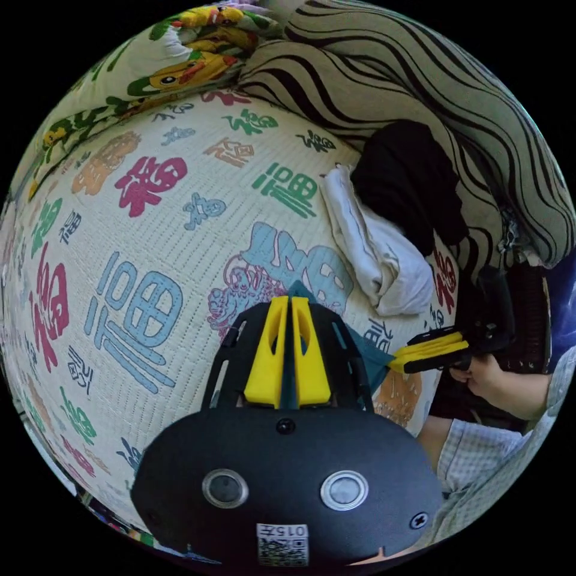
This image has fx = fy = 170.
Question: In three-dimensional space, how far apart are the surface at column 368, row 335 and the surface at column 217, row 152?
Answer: They're about 41.4 cm apart.

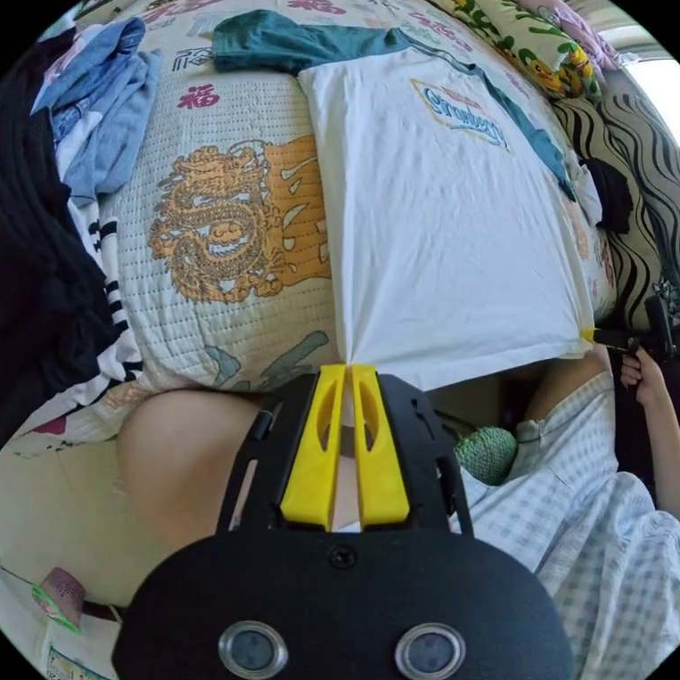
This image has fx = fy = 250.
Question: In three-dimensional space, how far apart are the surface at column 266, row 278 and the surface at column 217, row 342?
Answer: They're about 7.4 cm apart.

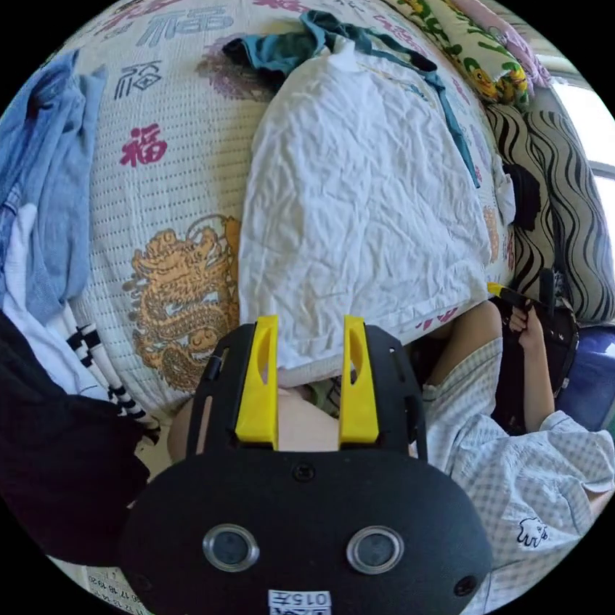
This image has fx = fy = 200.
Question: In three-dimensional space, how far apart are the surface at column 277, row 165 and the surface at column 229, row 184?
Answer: They're about 5.7 cm apart.

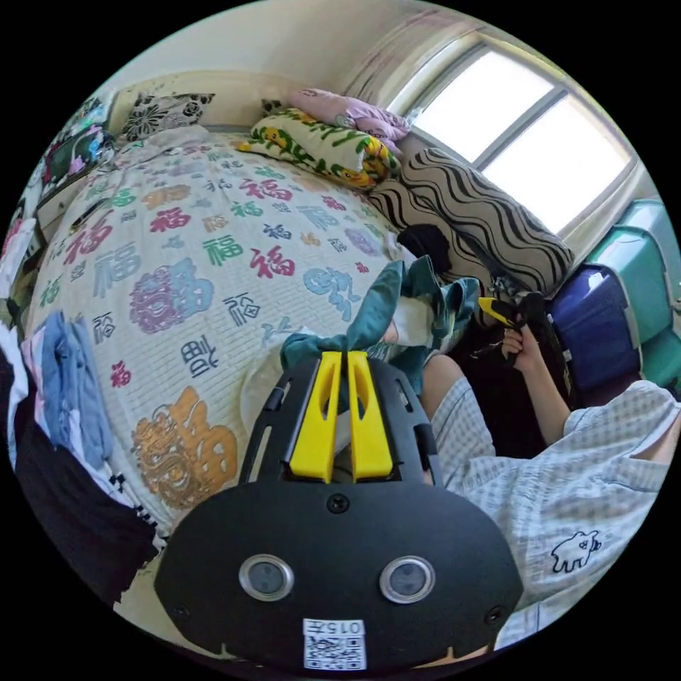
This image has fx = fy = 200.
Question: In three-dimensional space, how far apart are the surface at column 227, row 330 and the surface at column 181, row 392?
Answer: They're about 15.6 cm apart.

